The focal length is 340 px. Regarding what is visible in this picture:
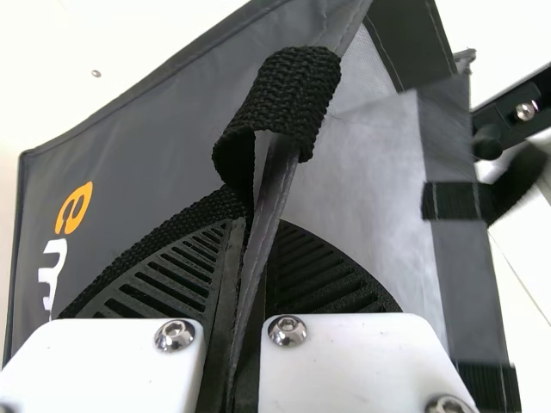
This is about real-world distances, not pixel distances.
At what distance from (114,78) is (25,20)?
6.23 inches

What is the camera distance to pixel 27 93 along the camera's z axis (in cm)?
51.2

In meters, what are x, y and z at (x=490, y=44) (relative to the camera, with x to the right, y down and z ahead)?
(0.284, -0.215, 0.444)

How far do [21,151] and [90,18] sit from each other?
0.874 ft

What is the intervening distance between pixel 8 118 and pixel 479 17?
0.674 metres

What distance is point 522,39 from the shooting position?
1.410 ft

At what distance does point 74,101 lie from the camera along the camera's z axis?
553 mm

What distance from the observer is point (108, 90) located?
1.951 ft

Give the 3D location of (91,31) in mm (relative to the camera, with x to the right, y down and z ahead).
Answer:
(-324, -306, 587)

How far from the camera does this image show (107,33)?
56.3 centimetres

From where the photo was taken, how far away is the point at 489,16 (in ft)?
1.465

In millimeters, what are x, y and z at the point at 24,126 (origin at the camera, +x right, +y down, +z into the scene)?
(-370, -118, 492)

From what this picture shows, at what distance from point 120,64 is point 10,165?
242 millimetres

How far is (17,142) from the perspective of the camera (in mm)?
478

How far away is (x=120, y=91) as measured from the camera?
60.5 cm

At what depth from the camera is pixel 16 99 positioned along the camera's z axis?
0.500 metres
